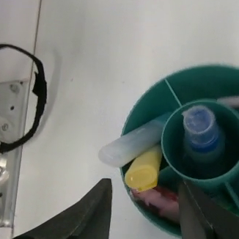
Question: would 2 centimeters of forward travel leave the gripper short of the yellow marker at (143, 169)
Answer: Yes.

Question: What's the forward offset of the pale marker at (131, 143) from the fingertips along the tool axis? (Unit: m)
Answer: About 0.074 meters.

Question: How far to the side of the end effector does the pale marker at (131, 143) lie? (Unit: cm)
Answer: 1.3 centimeters left.

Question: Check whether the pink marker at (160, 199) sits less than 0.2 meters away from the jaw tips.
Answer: Yes.

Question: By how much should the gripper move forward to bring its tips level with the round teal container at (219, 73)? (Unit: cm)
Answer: About 13.8 centimeters.

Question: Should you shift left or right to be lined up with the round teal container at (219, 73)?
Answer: Right.

